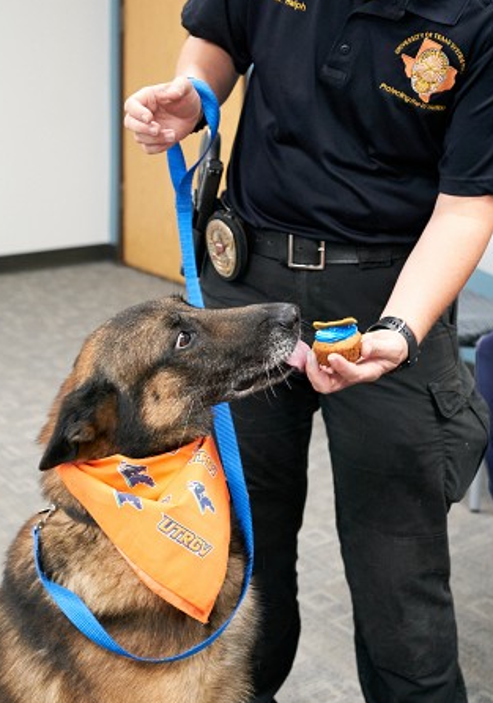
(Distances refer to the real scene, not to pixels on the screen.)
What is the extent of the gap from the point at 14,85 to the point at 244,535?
4555 millimetres

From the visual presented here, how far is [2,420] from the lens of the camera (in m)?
3.98

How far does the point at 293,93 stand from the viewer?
1743mm

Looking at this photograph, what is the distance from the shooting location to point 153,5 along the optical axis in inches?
223

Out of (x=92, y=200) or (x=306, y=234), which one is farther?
(x=92, y=200)

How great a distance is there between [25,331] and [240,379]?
3506 mm

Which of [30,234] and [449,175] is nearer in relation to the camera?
[449,175]

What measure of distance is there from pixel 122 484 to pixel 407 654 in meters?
0.73

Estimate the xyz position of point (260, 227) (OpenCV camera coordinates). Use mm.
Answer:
(25, -218, 1853)

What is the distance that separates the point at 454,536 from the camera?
3225 millimetres

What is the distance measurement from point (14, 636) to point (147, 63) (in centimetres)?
464

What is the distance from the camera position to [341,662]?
260 centimetres

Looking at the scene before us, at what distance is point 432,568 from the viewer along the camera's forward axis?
6.33ft

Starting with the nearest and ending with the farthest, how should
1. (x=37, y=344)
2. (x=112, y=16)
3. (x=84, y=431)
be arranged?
(x=84, y=431)
(x=37, y=344)
(x=112, y=16)

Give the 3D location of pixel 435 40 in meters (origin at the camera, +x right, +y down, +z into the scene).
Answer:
(0.29, -0.48, 1.63)

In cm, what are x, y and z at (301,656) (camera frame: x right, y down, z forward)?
(14, 75, 262)

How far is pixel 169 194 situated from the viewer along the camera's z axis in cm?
585

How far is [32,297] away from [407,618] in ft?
13.1

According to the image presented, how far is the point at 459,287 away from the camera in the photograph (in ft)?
5.69

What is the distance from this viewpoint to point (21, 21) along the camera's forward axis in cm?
571

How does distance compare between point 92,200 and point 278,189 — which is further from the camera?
point 92,200

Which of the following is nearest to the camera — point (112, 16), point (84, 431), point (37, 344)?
point (84, 431)

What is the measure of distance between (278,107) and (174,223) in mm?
4091
